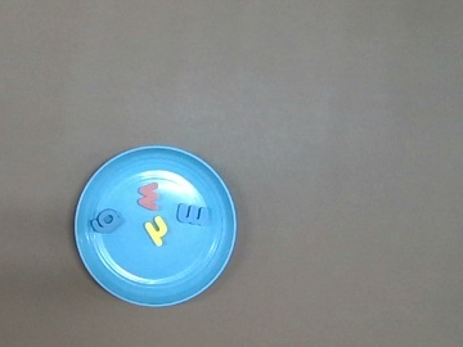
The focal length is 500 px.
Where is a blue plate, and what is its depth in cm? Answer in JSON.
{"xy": [154, 210], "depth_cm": 62.9}
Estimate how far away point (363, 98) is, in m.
0.643
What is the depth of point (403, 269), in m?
0.653
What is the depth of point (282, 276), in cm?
64.4
